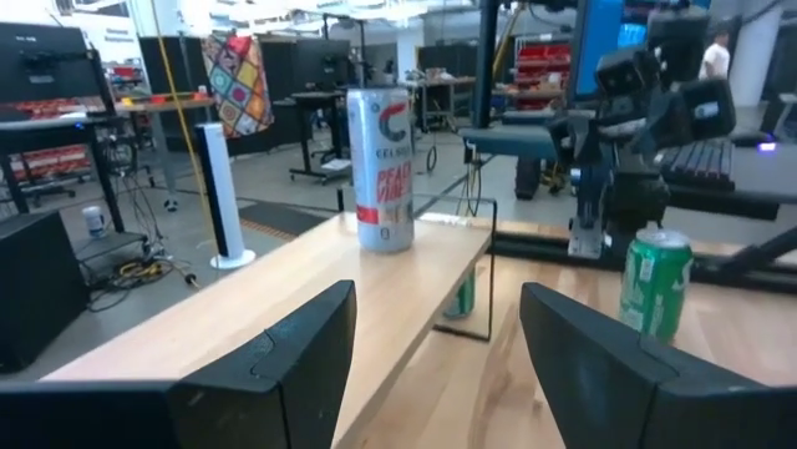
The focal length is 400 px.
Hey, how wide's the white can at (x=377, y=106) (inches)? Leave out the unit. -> 2.1
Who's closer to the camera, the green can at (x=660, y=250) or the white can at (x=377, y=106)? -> white can
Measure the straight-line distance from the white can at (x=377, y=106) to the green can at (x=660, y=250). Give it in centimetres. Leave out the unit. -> 34.5
